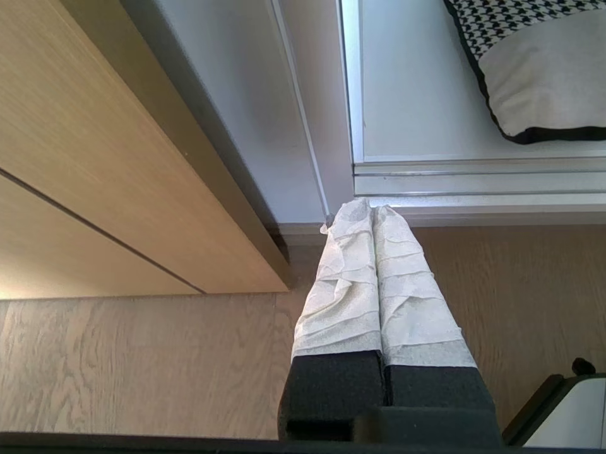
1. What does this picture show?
A gripper with jaws wrapped in whitish tape points down at a wooden floor, beside a light wood panel and a pale surface with a patterned cushion on it.
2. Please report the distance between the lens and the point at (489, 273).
705 millimetres
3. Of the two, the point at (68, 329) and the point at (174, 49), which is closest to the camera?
the point at (174, 49)
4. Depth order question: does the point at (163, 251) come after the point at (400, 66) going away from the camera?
no
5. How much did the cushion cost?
Can't tell from the photo.
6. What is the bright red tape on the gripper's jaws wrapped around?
The tape is whitish, not red; it's wrapped around the jaws' tips.
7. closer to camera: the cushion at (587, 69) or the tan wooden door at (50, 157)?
the tan wooden door
